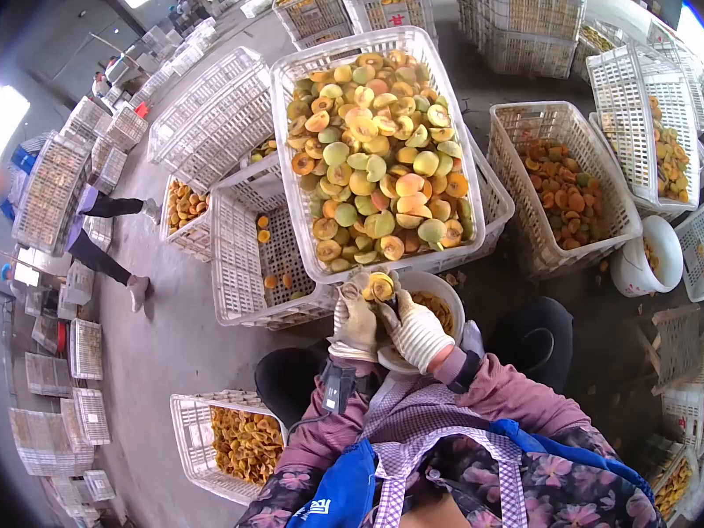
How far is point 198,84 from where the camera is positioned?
0.811 meters

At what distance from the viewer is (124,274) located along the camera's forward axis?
4.158 ft

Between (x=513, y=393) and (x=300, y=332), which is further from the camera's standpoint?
(x=300, y=332)

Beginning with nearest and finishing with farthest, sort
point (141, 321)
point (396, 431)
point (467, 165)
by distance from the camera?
point (396, 431) < point (467, 165) < point (141, 321)

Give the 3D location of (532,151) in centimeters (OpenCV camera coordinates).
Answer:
(64.2, -41.3, 75.1)

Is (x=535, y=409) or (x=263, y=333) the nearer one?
(x=535, y=409)

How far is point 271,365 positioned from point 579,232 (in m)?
0.929

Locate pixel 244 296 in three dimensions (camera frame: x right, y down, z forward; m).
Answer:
(-0.376, 0.113, 0.885)

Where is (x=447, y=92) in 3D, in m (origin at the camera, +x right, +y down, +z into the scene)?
(0.181, -0.340, 0.430)

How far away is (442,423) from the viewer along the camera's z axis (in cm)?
36.0

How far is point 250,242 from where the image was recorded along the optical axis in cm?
104.3

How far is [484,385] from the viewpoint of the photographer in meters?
0.296

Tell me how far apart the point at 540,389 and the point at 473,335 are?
0.847 ft

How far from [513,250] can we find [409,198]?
0.527 m

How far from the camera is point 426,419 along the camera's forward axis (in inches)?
15.06

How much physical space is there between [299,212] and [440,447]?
0.469m

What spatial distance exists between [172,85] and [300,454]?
18.040ft

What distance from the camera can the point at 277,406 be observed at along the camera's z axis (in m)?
0.450

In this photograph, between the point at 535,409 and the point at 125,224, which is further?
the point at 125,224

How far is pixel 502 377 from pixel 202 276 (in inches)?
52.70

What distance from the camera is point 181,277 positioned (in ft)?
4.163

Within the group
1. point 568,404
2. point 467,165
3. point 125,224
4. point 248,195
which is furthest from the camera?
point 125,224

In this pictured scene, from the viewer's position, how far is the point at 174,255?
1352mm
